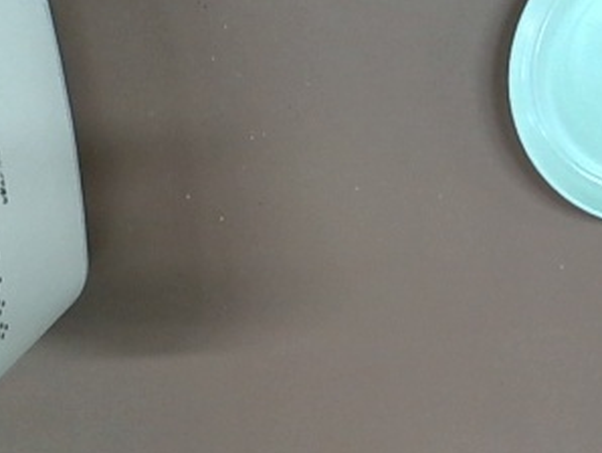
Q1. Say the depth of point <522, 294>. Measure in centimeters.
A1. 53.8 centimeters

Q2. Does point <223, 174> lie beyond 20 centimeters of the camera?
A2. yes

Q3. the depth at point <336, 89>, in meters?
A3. 0.508 meters

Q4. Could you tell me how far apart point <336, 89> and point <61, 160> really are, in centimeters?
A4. 17.8 centimeters

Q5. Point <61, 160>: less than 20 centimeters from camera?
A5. no

